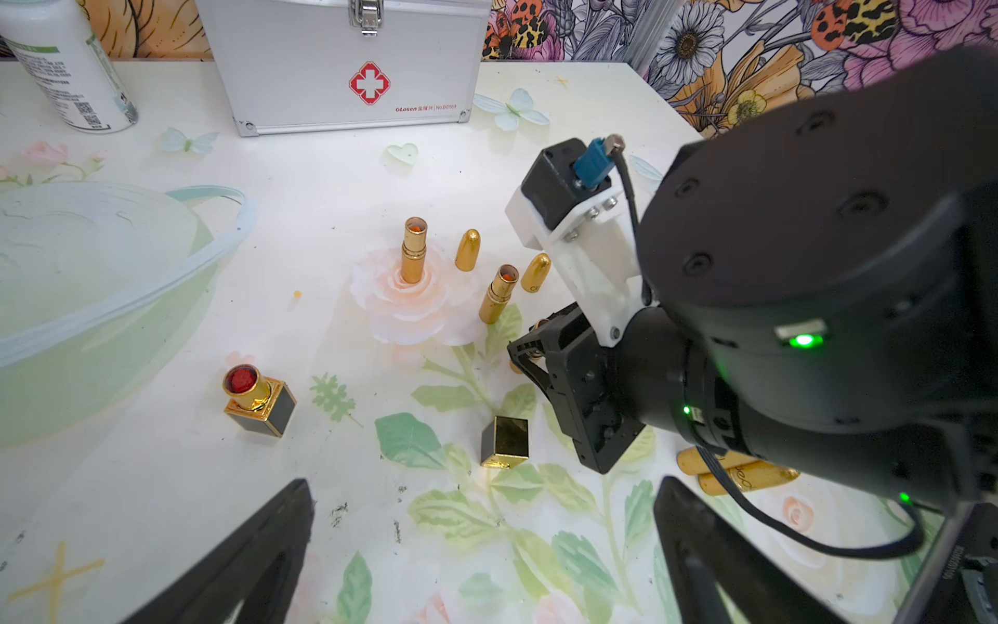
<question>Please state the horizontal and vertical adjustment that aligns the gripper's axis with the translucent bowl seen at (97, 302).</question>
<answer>26.9 centimeters left and 2.2 centimeters down</answer>
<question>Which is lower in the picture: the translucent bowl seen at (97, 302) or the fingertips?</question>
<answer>the fingertips</answer>
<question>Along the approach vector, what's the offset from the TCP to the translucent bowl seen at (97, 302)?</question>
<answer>15.2 centimeters</answer>
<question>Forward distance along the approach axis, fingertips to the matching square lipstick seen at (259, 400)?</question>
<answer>8.7 centimeters</answer>
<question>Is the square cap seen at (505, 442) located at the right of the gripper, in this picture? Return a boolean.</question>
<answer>true</answer>
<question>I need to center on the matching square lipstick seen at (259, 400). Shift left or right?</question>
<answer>left</answer>
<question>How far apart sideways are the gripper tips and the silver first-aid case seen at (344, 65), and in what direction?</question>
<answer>13.8 centimeters left</answer>
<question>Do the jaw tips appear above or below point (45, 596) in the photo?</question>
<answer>above</answer>
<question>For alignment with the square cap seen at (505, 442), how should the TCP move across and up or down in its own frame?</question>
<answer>1.1 centimeters right and 8.8 centimeters down</answer>
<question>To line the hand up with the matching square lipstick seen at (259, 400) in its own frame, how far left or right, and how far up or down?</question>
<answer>12.6 centimeters left and 4.5 centimeters down</answer>
